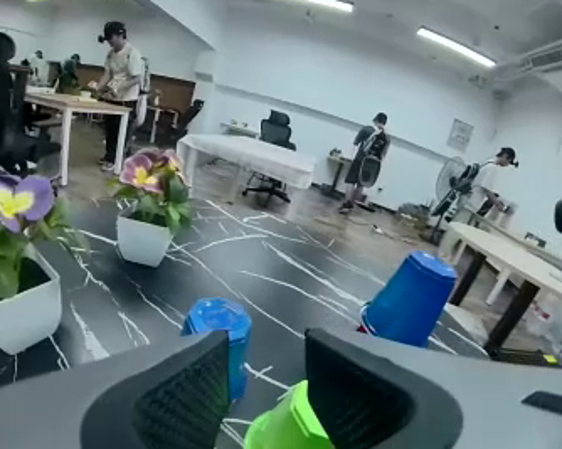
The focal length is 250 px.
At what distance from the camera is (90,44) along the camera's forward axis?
3543 mm

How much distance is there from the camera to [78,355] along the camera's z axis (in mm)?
174

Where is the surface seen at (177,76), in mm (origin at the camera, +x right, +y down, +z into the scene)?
(-1924, -2766, 4107)

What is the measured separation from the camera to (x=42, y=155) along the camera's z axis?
1.351 metres

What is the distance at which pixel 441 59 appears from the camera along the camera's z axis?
364.5 centimetres

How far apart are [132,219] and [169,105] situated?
16.680 ft

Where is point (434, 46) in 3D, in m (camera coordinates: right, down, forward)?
(2.650, -2.973, 3.394)

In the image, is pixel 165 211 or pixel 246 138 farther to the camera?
pixel 246 138

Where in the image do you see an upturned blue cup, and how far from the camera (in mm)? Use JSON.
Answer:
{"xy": [221, 315], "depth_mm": 184}

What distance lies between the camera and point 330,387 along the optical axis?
0.084 meters

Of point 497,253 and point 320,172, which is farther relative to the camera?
point 320,172

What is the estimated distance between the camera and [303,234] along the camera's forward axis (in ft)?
1.997

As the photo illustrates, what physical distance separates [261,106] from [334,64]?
1.506 meters

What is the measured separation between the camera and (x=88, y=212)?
37.7 centimetres

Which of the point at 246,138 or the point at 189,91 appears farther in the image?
the point at 189,91

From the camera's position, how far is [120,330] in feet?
0.715

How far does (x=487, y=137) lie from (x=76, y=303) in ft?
19.369

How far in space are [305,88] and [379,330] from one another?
4.706 m
